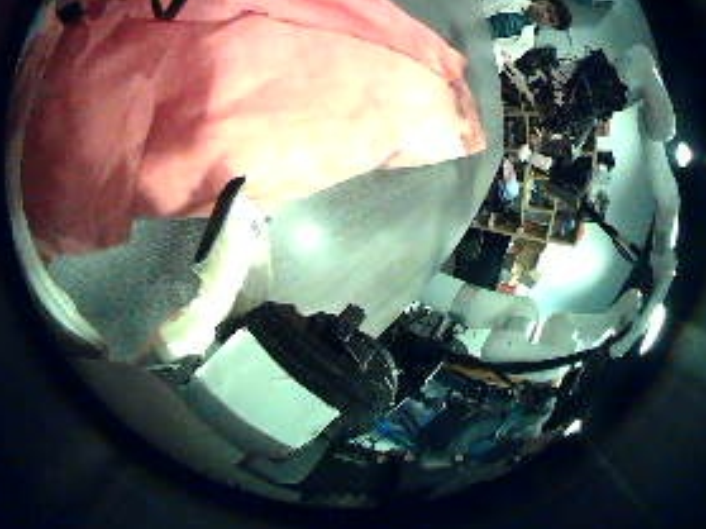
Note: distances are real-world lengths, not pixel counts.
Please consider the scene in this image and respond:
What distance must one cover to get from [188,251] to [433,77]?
0.317m

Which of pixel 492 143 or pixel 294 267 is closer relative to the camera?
pixel 294 267

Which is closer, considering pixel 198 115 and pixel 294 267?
pixel 198 115

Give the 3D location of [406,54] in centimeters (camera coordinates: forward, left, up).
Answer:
(10.8, -6.1, 20.3)

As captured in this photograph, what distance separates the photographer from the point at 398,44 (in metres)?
0.097

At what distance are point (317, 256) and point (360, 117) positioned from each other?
12.8cm

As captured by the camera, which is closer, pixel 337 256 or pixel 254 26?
pixel 254 26

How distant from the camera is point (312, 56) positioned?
7.2 cm

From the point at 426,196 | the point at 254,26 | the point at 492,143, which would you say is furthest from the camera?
the point at 492,143

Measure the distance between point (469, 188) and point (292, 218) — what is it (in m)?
0.385

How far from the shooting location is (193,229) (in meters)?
0.110

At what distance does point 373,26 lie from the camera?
0.240ft

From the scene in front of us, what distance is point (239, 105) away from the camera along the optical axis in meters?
0.067

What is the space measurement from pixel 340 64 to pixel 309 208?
121mm

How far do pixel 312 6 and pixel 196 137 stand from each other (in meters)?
0.122

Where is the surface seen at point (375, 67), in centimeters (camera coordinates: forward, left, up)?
(9.9, -2.1, 15.9)

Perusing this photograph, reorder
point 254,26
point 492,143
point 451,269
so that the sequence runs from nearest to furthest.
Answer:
point 254,26, point 492,143, point 451,269

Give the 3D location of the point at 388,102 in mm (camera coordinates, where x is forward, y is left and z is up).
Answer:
(123, -33, 136)

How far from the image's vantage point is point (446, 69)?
15.6cm

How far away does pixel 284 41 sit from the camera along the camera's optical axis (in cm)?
5.6

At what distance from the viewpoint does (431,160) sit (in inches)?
8.05

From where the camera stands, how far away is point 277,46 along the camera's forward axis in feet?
0.184
